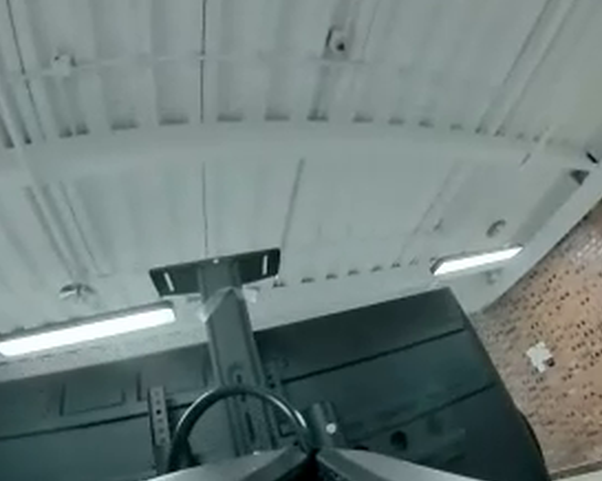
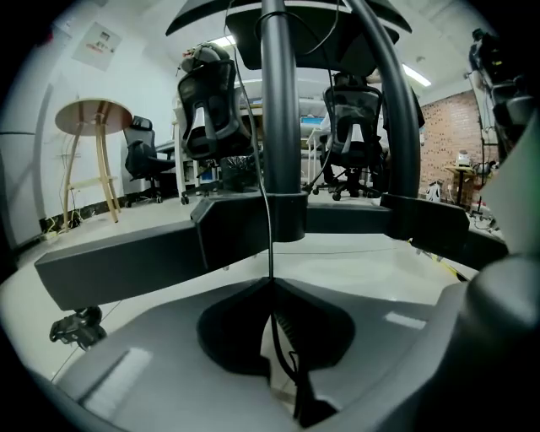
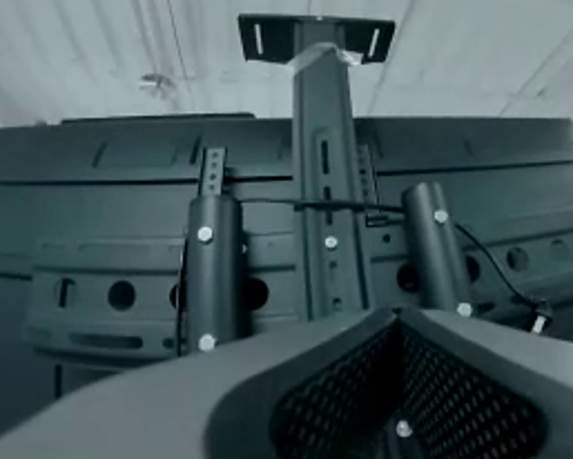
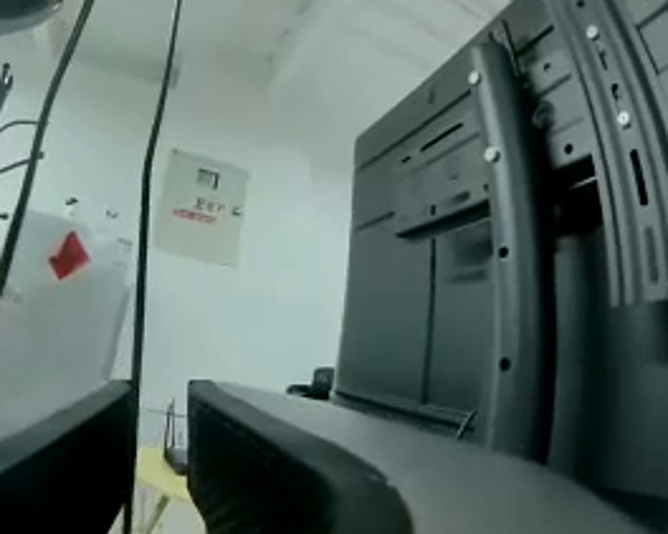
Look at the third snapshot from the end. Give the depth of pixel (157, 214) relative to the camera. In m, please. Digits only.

0.6

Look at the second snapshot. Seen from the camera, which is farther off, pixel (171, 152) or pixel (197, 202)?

pixel (171, 152)

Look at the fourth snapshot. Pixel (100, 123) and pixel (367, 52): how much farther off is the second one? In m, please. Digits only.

0.4

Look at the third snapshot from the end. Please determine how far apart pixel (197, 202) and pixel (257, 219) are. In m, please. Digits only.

1.0

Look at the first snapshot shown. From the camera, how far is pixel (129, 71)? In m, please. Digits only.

1.3

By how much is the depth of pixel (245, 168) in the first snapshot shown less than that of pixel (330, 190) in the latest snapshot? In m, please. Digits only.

0.6

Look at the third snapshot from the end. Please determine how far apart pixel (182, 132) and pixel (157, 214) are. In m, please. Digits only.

0.7

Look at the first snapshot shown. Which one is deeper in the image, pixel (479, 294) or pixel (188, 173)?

pixel (479, 294)

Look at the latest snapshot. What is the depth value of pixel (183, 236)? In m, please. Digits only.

1.9

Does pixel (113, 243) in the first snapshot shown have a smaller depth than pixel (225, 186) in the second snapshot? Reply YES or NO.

NO

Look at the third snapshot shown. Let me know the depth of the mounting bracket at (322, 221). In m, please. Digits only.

0.4

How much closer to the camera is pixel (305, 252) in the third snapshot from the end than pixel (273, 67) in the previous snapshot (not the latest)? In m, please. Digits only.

1.7

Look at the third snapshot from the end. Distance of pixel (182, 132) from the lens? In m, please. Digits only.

0.8

